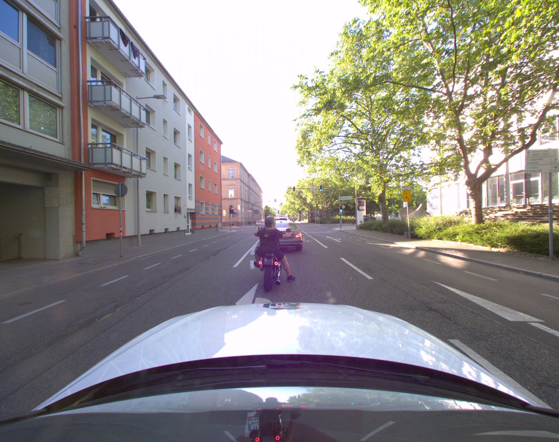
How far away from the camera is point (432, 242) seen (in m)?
12.1

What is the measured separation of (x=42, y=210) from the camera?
9.01 m

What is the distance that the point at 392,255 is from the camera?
907 cm

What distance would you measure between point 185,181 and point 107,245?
32.6ft

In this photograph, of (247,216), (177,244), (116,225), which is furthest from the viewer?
(247,216)

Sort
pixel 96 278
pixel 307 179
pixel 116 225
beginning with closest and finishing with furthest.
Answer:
pixel 96 278, pixel 116 225, pixel 307 179

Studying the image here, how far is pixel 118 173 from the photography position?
37.2 feet

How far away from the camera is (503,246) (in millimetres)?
9237

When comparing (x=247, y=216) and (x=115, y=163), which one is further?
(x=247, y=216)

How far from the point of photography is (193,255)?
1018 centimetres

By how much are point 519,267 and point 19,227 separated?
57.6ft

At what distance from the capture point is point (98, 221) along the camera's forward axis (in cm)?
1050

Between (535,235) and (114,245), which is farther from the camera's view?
(114,245)

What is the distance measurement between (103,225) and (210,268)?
7271 millimetres

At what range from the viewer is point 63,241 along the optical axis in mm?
8955

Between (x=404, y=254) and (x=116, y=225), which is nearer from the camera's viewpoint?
(x=404, y=254)

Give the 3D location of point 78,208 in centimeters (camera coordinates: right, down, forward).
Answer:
(-848, -52, 946)

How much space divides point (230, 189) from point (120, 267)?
42.3 metres

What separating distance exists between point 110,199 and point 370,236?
56.7ft

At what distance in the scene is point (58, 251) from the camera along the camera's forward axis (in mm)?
8847

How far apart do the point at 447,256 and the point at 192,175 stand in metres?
20.5

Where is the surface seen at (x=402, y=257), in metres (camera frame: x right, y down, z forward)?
(4.72, 1.36, 8.75)

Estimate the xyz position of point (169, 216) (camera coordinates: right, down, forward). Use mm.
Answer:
(-8350, -369, 17065)
